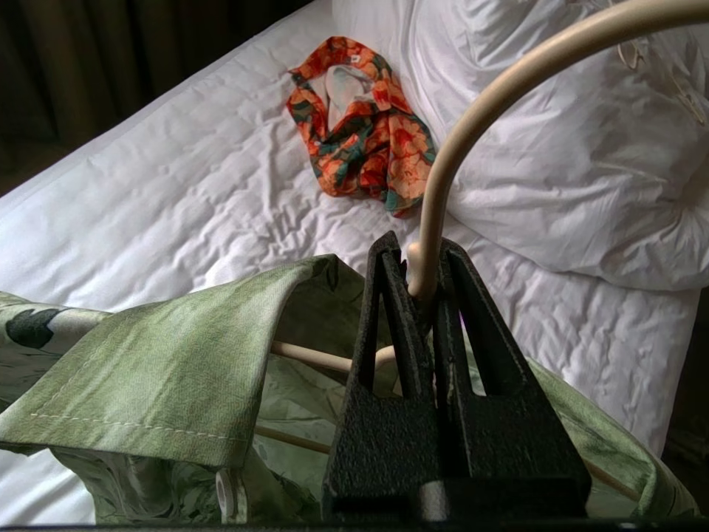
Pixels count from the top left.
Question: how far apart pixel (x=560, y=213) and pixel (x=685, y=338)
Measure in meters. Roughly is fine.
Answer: 0.40 m.

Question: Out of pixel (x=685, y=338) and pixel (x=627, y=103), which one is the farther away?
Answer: Pixel (x=685, y=338).

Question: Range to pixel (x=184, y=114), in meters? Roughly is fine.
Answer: 0.96 m.

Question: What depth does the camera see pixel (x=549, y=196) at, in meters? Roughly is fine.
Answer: 0.85 m.

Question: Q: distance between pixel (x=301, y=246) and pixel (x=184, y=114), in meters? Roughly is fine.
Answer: 0.37 m.

